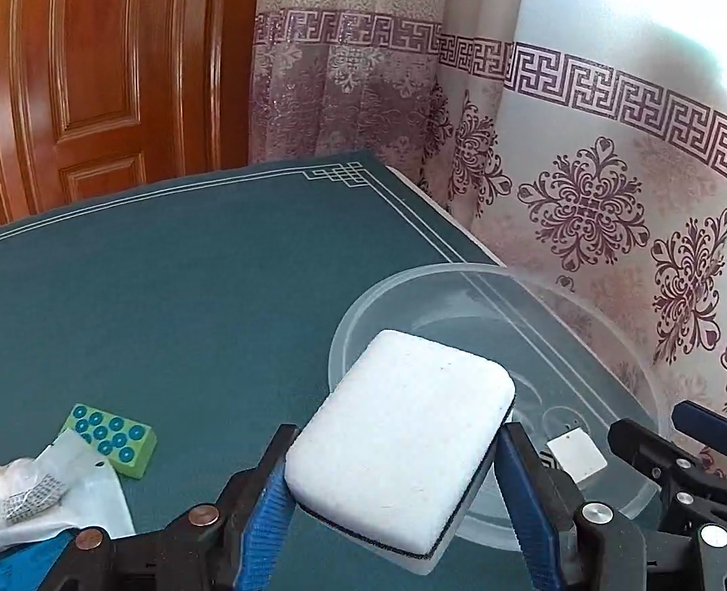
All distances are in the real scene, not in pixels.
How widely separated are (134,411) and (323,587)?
0.157 m

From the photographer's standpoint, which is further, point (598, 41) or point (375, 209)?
point (375, 209)

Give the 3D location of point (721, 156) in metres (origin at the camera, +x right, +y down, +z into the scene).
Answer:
(0.278, -0.118, 0.227)

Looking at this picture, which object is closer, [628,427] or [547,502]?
[547,502]

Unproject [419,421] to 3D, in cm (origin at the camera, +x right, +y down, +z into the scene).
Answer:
(1.4, 3.1, 10.0)

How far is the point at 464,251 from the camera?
1.334 ft

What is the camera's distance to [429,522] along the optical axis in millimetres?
81

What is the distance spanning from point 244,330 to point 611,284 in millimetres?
352

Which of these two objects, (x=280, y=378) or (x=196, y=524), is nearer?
(x=196, y=524)

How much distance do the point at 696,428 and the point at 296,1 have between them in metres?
0.560

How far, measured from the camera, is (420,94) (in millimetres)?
527

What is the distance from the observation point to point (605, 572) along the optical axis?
0.049 m

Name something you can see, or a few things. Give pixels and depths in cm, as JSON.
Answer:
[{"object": "teal table mat", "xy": [128, 280], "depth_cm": 32.8}]

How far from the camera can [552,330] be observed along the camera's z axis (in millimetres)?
320

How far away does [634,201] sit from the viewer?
1.086ft

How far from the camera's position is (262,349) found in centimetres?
28.4

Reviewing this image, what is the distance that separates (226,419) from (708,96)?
435mm

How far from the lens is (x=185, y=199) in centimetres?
44.5
